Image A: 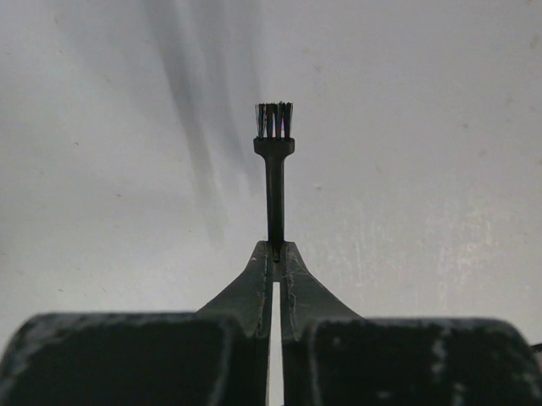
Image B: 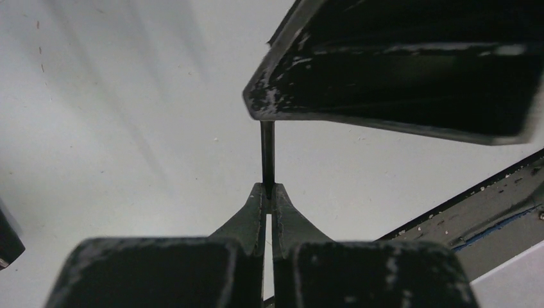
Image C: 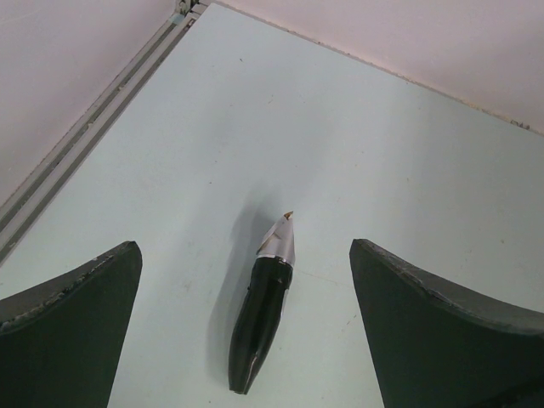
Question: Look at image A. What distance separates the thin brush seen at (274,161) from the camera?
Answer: 12.4 centimeters

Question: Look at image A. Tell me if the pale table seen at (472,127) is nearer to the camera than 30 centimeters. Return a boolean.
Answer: True

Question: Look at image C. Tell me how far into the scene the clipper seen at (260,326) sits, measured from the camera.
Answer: 33.1 centimeters

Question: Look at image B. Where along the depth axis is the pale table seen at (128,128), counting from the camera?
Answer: 20.5 centimeters

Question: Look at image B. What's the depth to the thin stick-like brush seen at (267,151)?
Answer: 13.2 centimeters

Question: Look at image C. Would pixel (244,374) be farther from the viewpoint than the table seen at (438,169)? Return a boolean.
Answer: False

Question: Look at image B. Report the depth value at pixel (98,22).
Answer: 18.2 centimeters

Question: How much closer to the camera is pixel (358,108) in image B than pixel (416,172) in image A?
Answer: 8.8 centimeters

